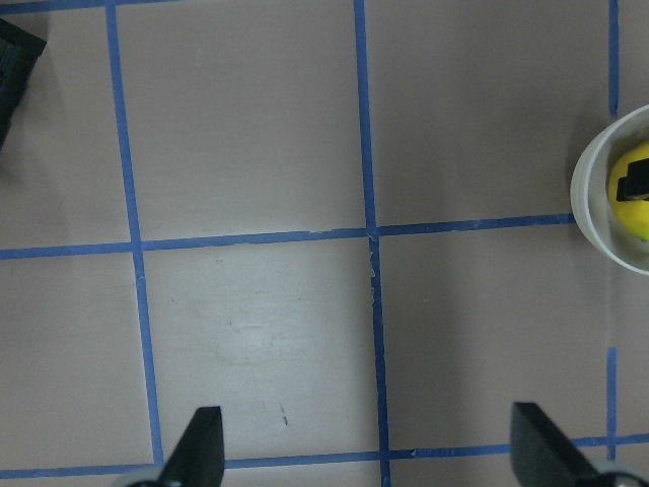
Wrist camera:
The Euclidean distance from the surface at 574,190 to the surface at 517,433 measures 0.352 m.
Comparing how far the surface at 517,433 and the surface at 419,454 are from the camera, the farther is the surface at 419,454.
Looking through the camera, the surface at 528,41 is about 0.452 m away.
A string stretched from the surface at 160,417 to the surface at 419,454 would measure 0.276 m.
